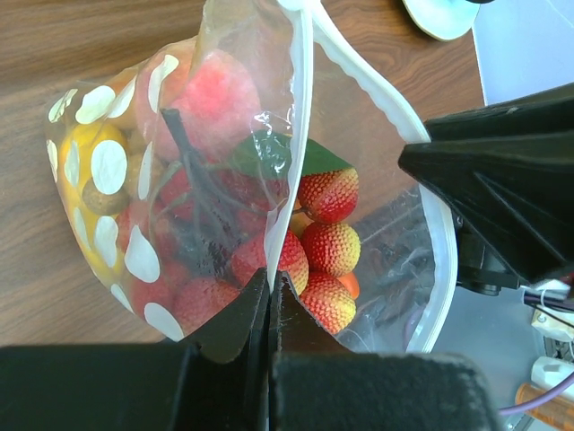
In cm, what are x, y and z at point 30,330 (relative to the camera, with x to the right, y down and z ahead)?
(-21.0, 9.0, 27.7)

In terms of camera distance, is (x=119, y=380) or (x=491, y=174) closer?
(x=119, y=380)

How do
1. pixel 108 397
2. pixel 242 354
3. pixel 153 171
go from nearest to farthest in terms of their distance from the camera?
pixel 108 397 < pixel 242 354 < pixel 153 171

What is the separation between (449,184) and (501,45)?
57.8 centimetres

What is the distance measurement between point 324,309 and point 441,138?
102mm

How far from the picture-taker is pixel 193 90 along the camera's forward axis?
0.153 m

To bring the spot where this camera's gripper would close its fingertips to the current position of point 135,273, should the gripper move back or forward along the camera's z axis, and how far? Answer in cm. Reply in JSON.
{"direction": "forward", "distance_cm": 3.1}

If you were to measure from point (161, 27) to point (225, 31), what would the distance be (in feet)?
0.676

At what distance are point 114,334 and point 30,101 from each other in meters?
0.202

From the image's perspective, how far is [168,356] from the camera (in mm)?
34

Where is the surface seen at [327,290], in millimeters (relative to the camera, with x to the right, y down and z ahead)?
(18, 37, 182)

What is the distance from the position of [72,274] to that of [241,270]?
0.213 metres

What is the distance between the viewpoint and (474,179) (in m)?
0.142

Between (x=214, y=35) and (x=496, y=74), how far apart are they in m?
0.617

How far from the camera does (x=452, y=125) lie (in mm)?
162

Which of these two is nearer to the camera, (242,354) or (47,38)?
(242,354)

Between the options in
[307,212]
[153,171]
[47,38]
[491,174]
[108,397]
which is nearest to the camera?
[108,397]

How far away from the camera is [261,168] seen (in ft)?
0.485

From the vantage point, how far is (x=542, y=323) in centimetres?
70.0

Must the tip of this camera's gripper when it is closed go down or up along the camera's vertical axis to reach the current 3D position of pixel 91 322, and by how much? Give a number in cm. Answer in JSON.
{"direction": "down", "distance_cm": 6.6}

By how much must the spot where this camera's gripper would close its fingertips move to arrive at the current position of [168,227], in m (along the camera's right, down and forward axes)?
(-0.051, -0.020, 0.017)

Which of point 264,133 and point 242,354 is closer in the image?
point 242,354

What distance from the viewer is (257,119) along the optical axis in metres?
0.148

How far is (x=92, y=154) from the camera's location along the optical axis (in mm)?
187

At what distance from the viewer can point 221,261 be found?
6.20 inches

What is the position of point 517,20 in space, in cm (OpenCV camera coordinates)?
(35.5, -31.3, 54.7)

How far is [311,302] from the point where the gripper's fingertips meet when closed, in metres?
0.038
